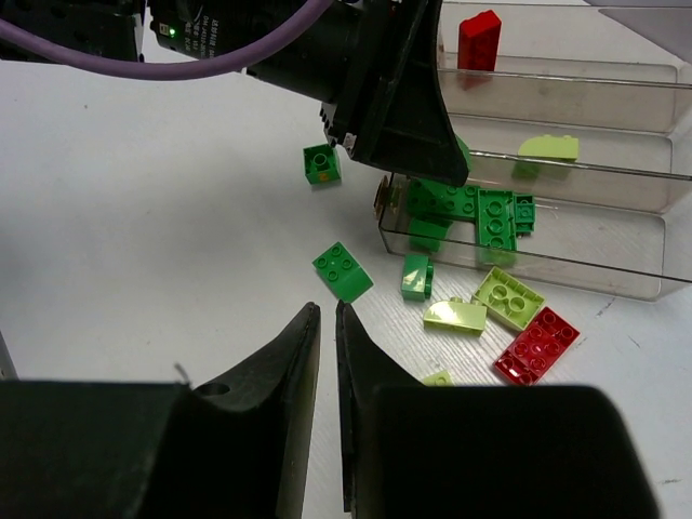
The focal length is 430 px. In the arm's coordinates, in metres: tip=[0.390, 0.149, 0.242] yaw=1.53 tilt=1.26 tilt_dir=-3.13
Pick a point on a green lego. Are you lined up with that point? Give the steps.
Green lego: at (344, 276)
Where the gripper would land, going straight down: (386, 381)
Error right in the image ~ -0.033 m
Error up in the image ~ 0.088 m
Image right, in the arm's axes = (cos(yaw), sin(yaw)) = (cos(1.53), sin(1.53)) = (0.041, 0.999)
Image up, in the arm's axes = (-sin(yaw), cos(yaw)) = (-0.999, 0.041)
Move = error right * image right + error up * image up = -0.033 * (0.041, 0.999) + 0.088 * (-0.999, 0.041) = (-0.089, -0.029) m
Target = tip + move = (0.390, 0.149) + (-0.089, -0.029) = (0.301, 0.120) m
Distance to move = sqrt((-0.089)**2 + (-0.029)**2) = 0.094 m
Lined up (within 0.02 m)? 0.094 >= 0.02, so no
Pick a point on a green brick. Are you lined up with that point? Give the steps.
Green brick: at (320, 157)
Where the gripper would land, going straight down: (386, 381)
Error right in the image ~ -0.057 m
Error up in the image ~ 0.212 m
Image right, in the arm's axes = (cos(yaw), sin(yaw)) = (cos(1.53), sin(1.53)) = (0.041, 0.999)
Image up, in the arm's axes = (-sin(yaw), cos(yaw)) = (-0.999, 0.041)
Move = error right * image right + error up * image up = -0.057 * (0.041, 0.999) + 0.212 * (-0.999, 0.041) = (-0.214, -0.048) m
Target = tip + move = (0.390, 0.149) + (-0.214, -0.048) = (0.176, 0.101) m
Distance to move = sqrt((-0.214)**2 + (-0.048)**2) = 0.219 m
Lined up (within 0.02 m)? 0.219 >= 0.02, so no
